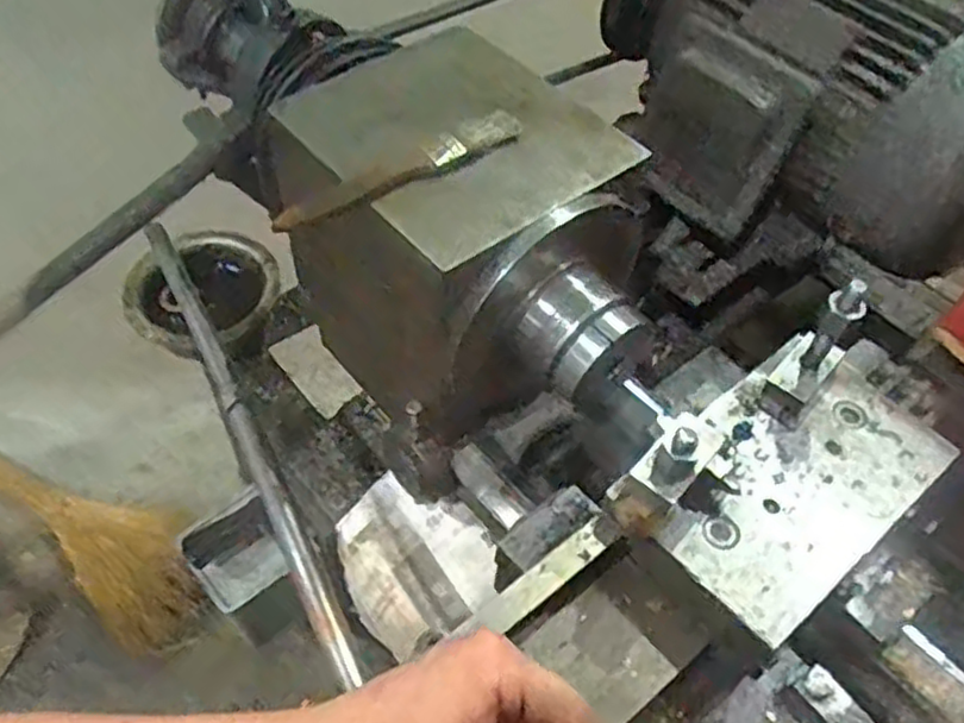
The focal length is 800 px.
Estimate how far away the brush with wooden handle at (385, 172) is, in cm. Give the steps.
Edges: (274, 220), (520, 123)
Real size ~ 14.5 cm
Size in pixels = sqrt((520 - 274)**2 + (220 - 123)**2) = 264 px
Distance = focal length * real size / size in pixels = 800 * 14.5 / 264 = 43.9 cm
